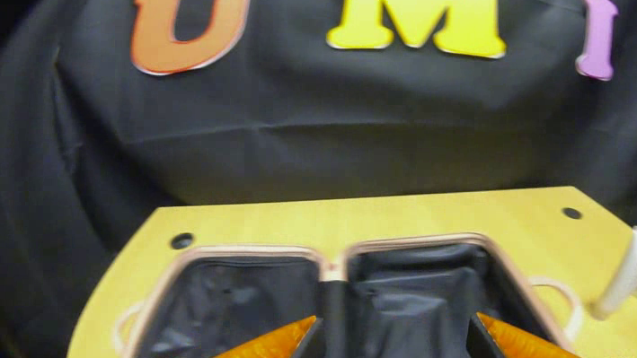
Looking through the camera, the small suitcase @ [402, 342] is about 24.3 centimeters away.
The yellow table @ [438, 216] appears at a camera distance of 49.1 centimeters.
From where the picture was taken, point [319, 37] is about 44.8 centimeters away.
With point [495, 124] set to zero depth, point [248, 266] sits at -13.7 centimeters.
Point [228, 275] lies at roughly 33.4 centimeters from the camera.
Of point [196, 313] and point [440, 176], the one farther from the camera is point [440, 176].
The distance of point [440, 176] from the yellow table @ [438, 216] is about 10.7 centimeters.
